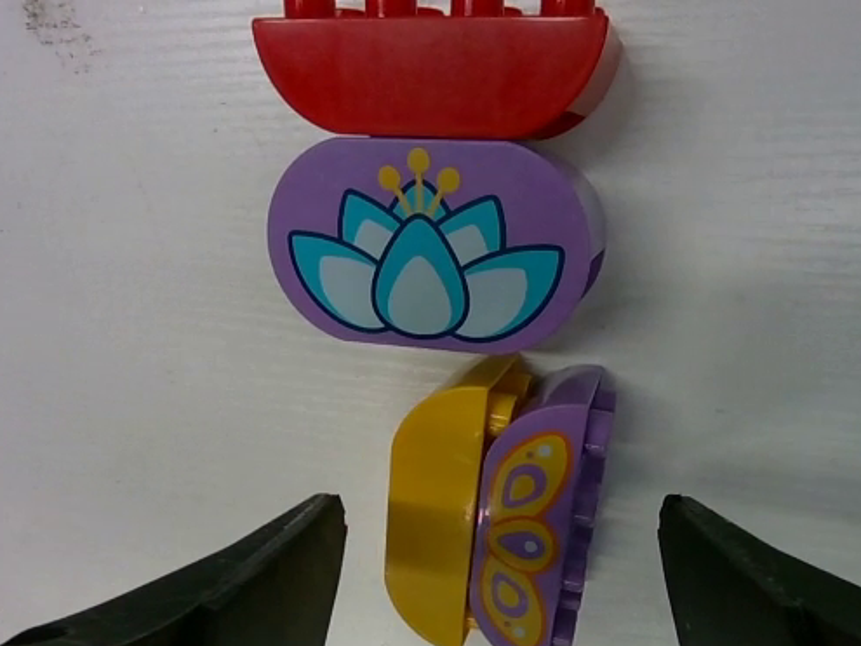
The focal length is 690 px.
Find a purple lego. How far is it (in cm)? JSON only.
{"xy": [545, 465], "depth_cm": 13.3}
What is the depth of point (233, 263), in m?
0.170
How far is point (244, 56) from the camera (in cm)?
15.3
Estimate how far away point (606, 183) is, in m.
0.144
